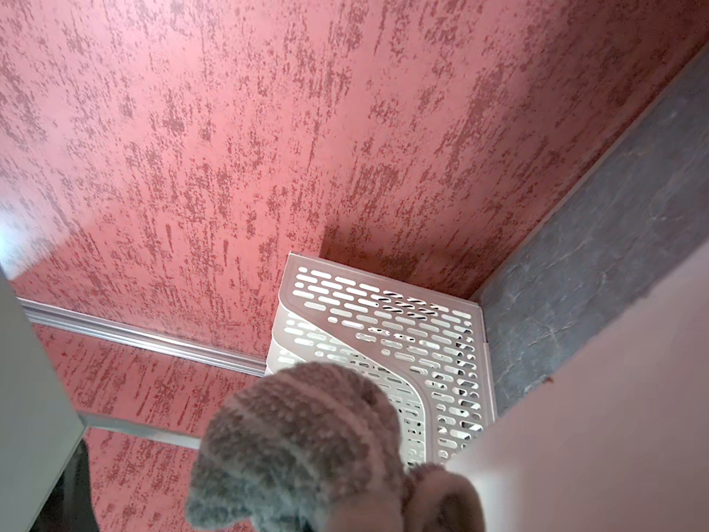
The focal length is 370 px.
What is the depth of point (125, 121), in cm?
42.2
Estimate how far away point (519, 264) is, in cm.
44.8
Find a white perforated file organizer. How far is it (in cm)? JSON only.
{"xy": [408, 333], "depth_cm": 45.0}
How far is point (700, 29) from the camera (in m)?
0.29
